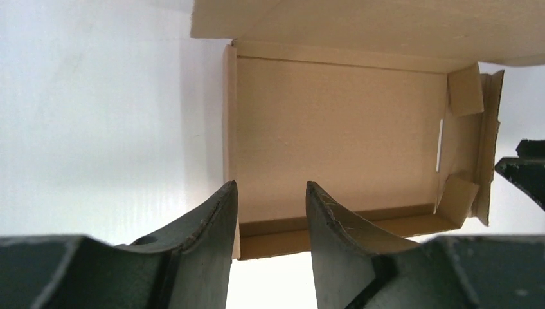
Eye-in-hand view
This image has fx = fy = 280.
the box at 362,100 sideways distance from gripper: right: 7.3 centimetres
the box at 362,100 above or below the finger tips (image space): above
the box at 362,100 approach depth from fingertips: 9.4 centimetres
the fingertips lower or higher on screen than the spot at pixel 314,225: higher
